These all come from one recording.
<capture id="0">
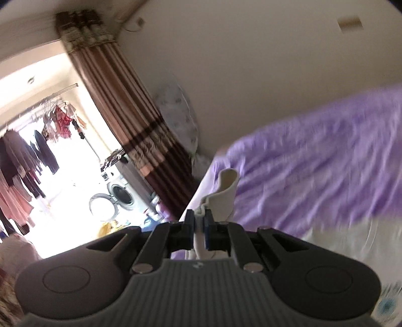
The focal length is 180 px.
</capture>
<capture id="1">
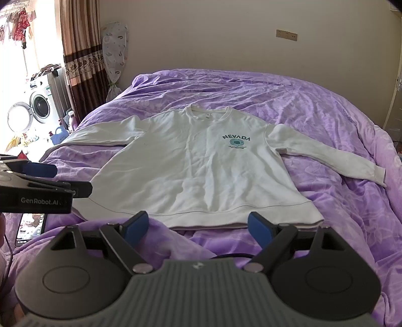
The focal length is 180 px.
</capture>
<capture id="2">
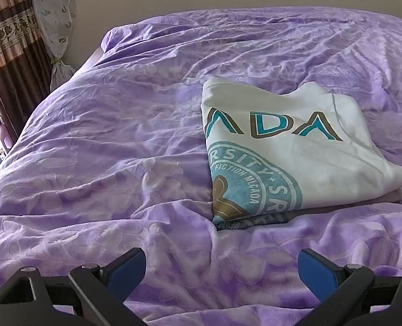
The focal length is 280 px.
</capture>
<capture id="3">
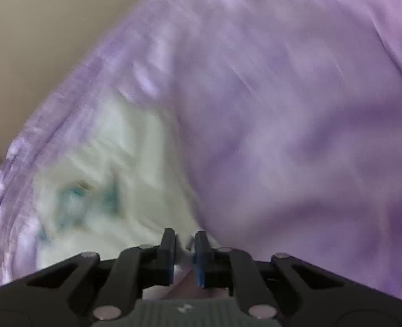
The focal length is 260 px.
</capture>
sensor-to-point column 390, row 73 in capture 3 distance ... 0.6 ft.
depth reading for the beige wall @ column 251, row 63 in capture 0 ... 4.9 ft.
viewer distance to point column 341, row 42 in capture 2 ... 2.6 ft.
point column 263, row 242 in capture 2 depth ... 0.8 ft.
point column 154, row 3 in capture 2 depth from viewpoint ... 5.9 ft.
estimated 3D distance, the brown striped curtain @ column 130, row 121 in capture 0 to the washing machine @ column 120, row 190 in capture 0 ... 3.3 ft.
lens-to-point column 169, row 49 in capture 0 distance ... 5.4 ft.
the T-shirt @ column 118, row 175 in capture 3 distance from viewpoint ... 1.1 ft.
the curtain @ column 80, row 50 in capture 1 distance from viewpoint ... 4.2 ft.
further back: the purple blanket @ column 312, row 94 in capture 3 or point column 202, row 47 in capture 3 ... Point column 202, row 47 in capture 3.
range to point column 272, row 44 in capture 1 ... 5.5 ft.
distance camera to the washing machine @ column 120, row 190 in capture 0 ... 7.2 ft.
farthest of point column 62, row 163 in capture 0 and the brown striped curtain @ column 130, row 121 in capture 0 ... Point column 62, row 163 in capture 0.
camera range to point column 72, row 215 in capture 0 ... 7.5 ft.
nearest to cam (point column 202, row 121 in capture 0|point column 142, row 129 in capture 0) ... Point column 142, row 129 in capture 0.
